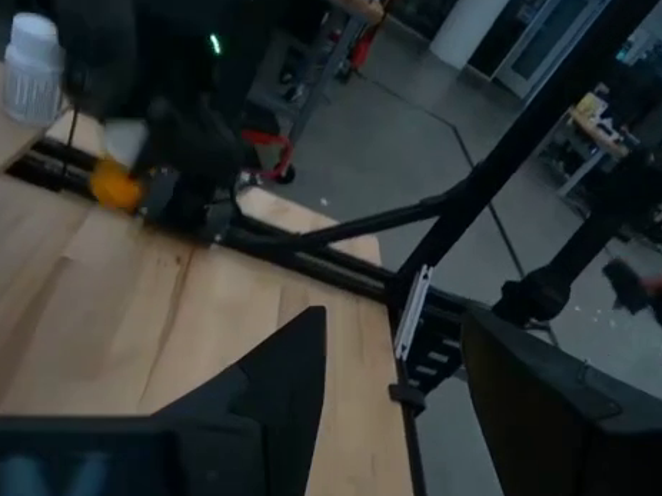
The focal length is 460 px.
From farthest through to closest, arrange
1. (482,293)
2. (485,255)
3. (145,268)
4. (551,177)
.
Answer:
(551,177) → (485,255) → (482,293) → (145,268)

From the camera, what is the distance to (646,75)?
491.6cm

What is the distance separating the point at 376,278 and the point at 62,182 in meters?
0.502

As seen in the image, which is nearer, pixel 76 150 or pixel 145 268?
pixel 145 268

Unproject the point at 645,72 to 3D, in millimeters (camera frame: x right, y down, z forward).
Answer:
(3502, -1961, 4918)

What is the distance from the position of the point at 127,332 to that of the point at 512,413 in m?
0.537

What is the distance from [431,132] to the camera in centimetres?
488.2

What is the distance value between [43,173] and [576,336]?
3242 mm

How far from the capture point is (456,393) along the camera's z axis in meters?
2.086

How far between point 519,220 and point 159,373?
417.5 cm

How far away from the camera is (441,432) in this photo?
1867mm

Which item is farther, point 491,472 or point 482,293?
point 482,293

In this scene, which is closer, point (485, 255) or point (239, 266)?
point (239, 266)

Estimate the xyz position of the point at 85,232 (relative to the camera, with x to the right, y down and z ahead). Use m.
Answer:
(-0.316, -0.020, 0.614)

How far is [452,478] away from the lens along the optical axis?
1.730m

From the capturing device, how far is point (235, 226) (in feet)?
2.452

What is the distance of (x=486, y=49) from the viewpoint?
607.8 centimetres

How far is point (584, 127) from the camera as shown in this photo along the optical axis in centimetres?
510.6

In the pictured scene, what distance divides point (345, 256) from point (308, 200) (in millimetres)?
1932

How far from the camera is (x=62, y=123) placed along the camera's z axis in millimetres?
721

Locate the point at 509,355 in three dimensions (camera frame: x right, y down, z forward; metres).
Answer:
(0.031, 0.019, 0.079)

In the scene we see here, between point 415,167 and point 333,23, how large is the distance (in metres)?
1.755

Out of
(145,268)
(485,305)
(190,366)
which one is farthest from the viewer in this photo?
(485,305)
